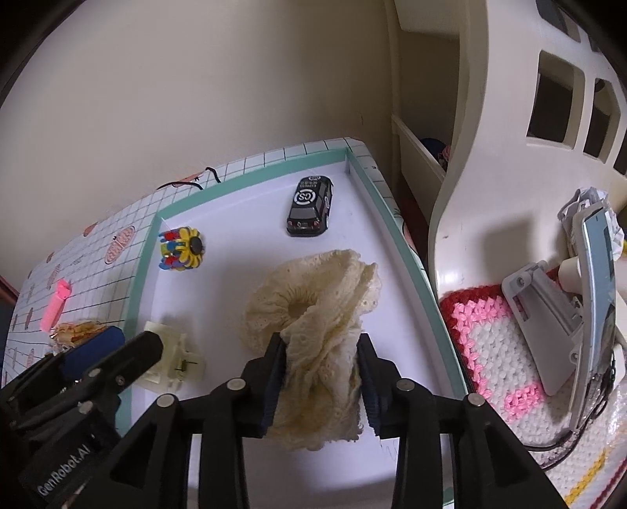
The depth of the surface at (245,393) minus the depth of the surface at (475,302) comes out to -0.08 metres.
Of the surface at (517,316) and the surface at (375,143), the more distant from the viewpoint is the surface at (375,143).
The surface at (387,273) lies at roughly 0.17 metres from the camera.
